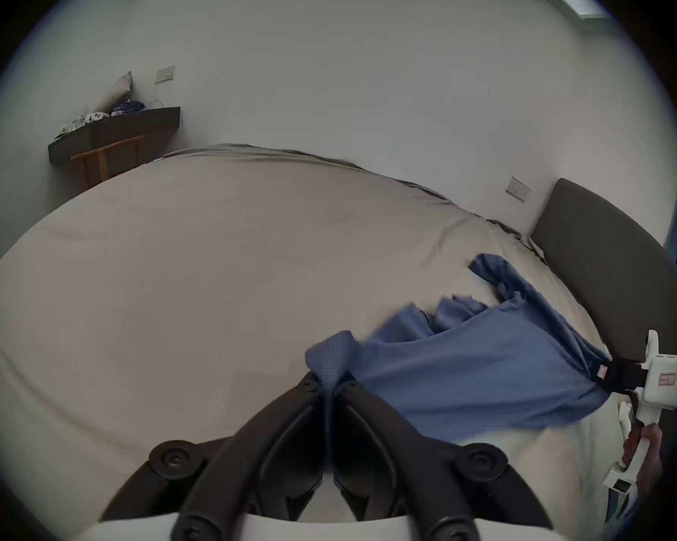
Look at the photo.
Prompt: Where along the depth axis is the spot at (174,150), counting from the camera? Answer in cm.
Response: 97.7cm

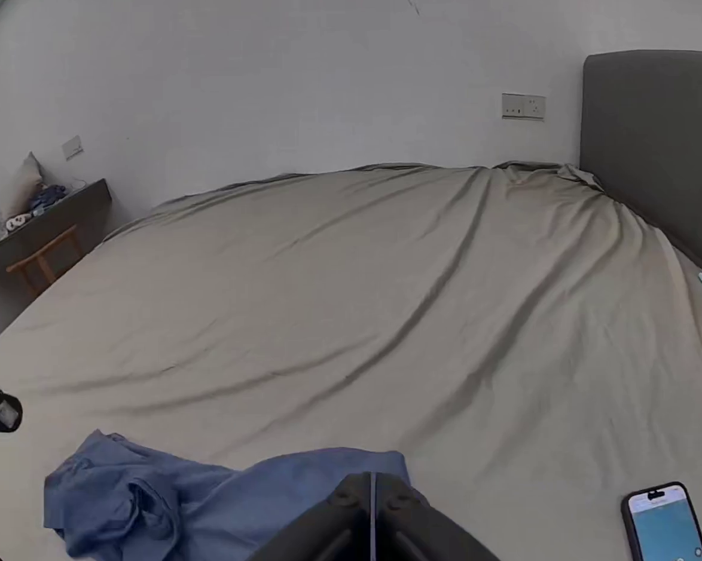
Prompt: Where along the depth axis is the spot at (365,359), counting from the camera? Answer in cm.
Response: 41.2cm

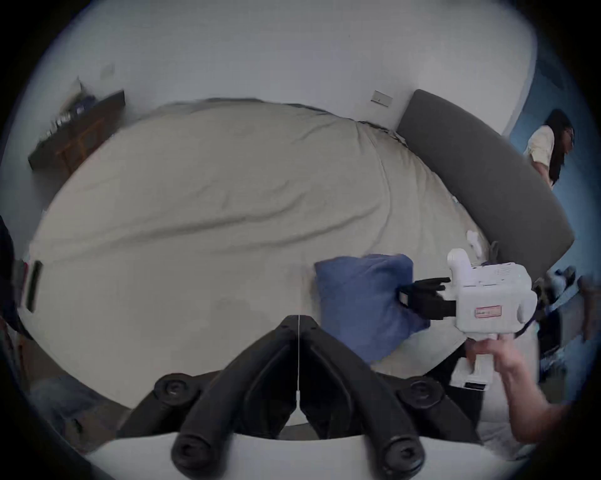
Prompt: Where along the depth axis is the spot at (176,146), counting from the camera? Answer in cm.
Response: 45.1cm

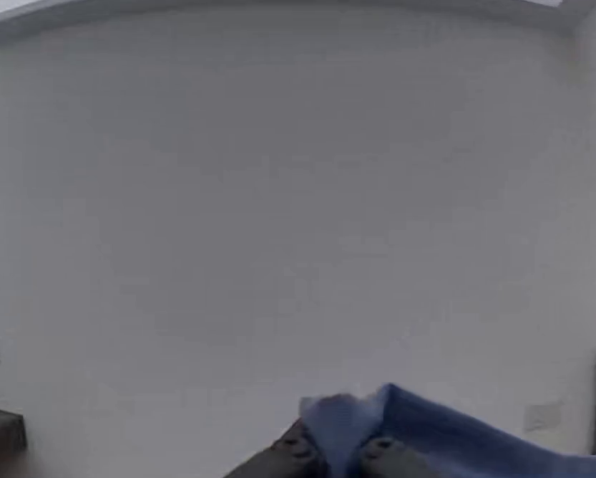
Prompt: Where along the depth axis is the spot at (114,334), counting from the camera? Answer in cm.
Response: 133.4cm

